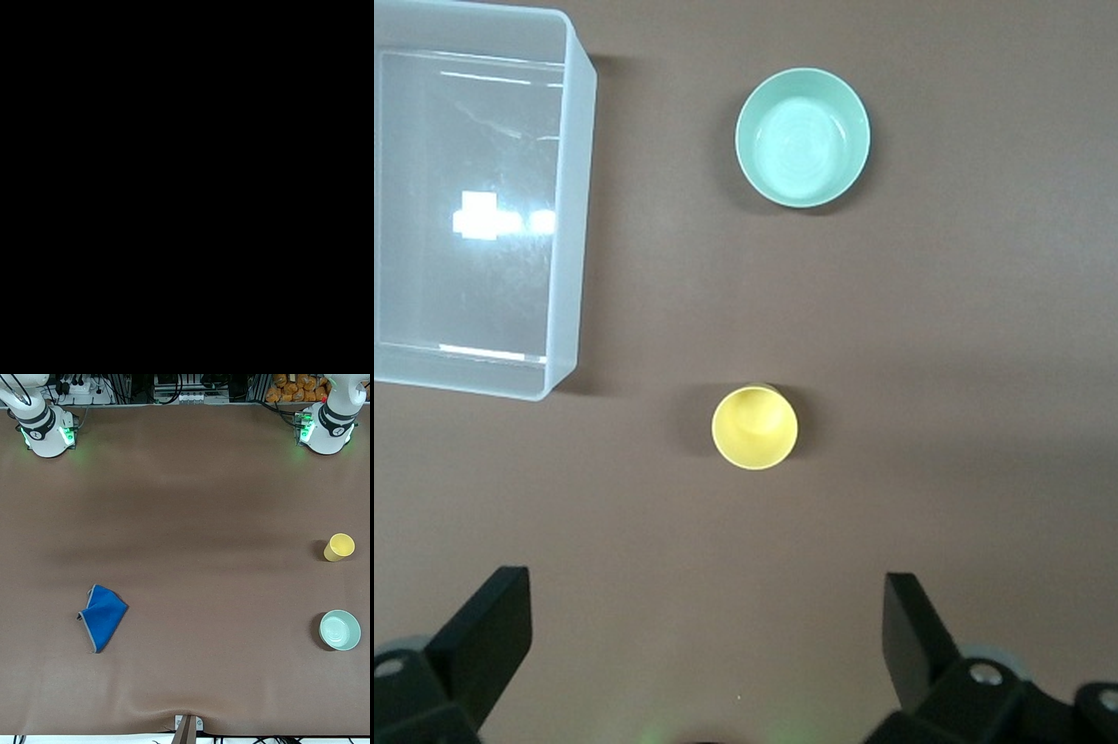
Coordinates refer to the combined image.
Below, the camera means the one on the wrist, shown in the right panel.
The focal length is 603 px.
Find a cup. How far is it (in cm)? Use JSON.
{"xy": [754, 428], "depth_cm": 61.2}
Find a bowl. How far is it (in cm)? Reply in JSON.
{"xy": [800, 138], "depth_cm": 57.5}
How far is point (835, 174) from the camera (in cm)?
57.6
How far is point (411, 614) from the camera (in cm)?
67.3
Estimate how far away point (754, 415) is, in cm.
61.0
